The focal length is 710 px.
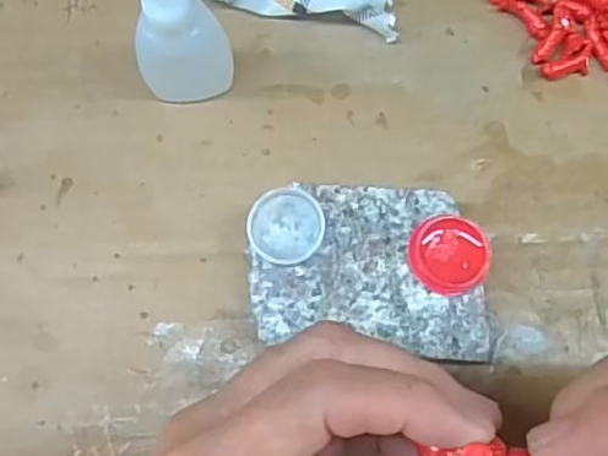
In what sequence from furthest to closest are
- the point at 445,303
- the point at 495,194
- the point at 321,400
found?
the point at 495,194 > the point at 445,303 > the point at 321,400

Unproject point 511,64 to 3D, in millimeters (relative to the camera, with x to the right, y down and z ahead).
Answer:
(84, -66, 288)

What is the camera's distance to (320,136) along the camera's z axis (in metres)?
0.282

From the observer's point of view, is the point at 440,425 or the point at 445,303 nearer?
the point at 440,425

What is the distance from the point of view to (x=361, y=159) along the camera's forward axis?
27.9 cm

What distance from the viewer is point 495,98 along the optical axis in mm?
285

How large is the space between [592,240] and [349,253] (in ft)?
0.314

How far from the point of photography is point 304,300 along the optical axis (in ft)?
0.814

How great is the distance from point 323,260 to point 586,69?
0.136 meters

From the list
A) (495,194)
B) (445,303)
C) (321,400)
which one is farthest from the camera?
(495,194)

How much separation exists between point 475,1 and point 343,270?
13.0cm

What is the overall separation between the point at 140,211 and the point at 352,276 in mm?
88

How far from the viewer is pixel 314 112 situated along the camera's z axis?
284mm

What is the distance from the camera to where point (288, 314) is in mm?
248

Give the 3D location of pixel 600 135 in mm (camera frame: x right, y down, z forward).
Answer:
(116, -36, 281)

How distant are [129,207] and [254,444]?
0.454 feet

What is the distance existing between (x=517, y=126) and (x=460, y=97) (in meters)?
0.025

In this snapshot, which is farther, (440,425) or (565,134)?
(565,134)

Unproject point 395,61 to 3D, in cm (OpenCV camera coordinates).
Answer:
(3.7, -6.8, 28.9)

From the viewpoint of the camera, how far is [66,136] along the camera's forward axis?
11.07 inches

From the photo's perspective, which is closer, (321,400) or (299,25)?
(321,400)

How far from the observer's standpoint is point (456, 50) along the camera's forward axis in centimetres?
29.0

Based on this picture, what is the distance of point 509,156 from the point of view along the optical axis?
0.279 meters
